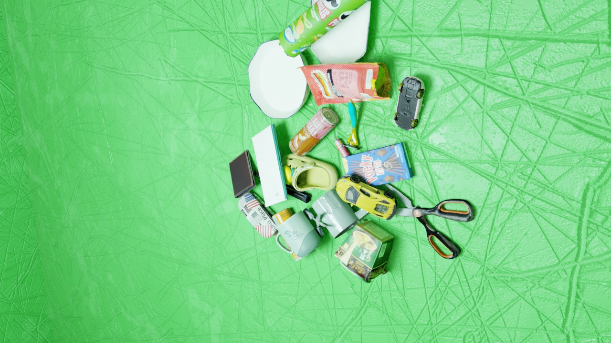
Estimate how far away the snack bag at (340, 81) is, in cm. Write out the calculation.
Edge pixels: (308, 85), (390, 78)
Actual span: about 19.1 cm
Span in pixels = sqrt((390 - 308)^2 + (85 - 78)^2) = 82 px
Focal length: about 440 px
Distance from the camera = focal length * actual span / span in pixels = 440 * 19.1 / 82 = 102.5 cm
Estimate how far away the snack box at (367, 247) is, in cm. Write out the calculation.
Edge pixels: (382, 228), (351, 272)
Actual span: about 13.2 cm
Span in pixels = sqrt((382 - 351)^2 + (272 - 228)^2) = 54 px
Distance from the camera = focal length * actual span / span in pixels = 440 * 13.2 / 54 = 107.6 cm
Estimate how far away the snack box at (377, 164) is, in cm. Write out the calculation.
Edge pixels: (346, 174), (406, 159)
Actual span: about 14.8 cm
Span in pixels = sqrt((406 - 346)^2 + (174 - 159)^2) = 62 px
Distance from the camera = focal length * actual span / span in pixels = 440 * 14.8 / 62 = 105.0 cm
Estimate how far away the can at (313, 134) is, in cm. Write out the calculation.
Edge pixels: (292, 152), (334, 110)
Actual span: about 15.1 cm
Span in pixels = sqrt((334 - 292)^2 + (152 - 110)^2) = 59 px
Distance from the camera = focal length * actual span / span in pixels = 440 * 15.1 / 59 = 112.6 cm
